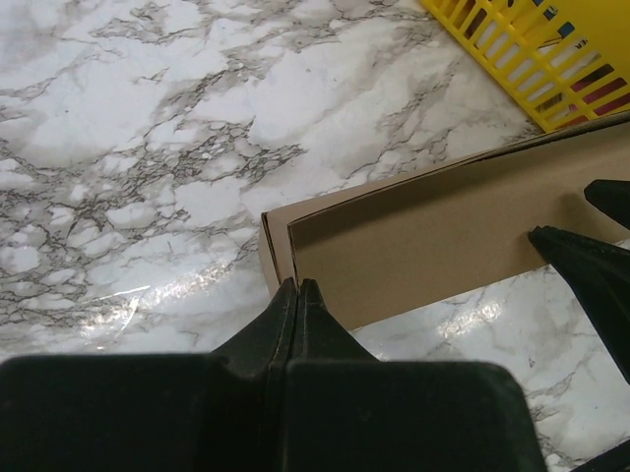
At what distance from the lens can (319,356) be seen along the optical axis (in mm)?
77

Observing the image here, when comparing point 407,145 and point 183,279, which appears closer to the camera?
point 183,279

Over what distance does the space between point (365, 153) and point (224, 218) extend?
0.15 meters

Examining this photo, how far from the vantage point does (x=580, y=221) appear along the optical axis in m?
0.20

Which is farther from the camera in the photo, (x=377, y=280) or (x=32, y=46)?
(x=32, y=46)

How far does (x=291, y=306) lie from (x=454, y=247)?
0.10 meters

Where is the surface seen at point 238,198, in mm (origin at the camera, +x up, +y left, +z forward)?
(39, 71, 350)

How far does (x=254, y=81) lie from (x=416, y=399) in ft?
1.24

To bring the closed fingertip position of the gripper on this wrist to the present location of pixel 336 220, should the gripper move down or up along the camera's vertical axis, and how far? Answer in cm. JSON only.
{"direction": "up", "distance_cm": 2.8}

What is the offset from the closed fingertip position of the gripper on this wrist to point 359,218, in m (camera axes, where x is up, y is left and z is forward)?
(0.029, -0.026, 0.027)

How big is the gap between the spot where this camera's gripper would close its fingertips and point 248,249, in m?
0.20

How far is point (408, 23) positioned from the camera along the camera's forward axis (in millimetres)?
398

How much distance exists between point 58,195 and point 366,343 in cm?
29.9

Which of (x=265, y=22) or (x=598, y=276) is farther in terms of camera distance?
(x=265, y=22)

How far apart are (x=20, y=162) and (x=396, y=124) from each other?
0.34m

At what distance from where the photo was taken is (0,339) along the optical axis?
307 mm

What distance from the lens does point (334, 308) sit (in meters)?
0.17

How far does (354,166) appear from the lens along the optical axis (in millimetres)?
370

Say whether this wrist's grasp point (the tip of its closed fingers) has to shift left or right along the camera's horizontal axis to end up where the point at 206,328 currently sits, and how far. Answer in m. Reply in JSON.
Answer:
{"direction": "left", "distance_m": 0.090}

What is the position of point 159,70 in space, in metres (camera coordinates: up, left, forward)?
(0.157, 0.145, 0.352)

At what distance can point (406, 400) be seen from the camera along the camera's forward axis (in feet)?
0.10

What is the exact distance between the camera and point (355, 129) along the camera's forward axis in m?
0.38

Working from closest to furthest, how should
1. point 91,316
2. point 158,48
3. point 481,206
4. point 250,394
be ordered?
point 250,394 < point 481,206 < point 91,316 < point 158,48

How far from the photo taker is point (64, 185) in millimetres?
327

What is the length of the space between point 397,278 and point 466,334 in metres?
0.23

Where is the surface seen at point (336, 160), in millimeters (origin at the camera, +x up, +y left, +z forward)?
(76, -18, 368)

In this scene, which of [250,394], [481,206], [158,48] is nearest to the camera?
[250,394]
